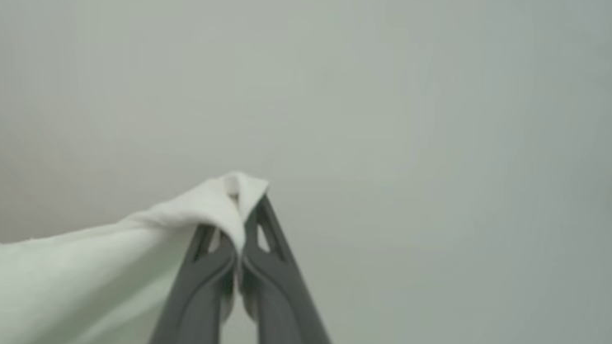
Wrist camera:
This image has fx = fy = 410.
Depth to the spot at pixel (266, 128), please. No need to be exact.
It's roughly 37 centimetres from the lens.
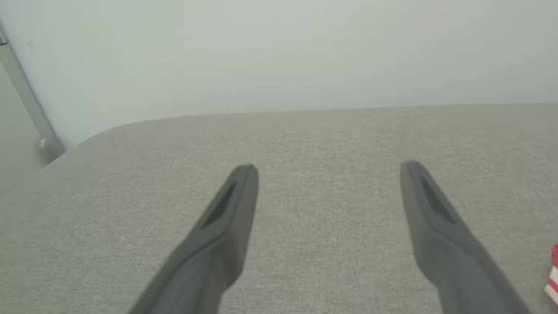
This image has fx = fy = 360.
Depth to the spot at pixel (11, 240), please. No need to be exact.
It's roughly 35 centimetres from the lens.
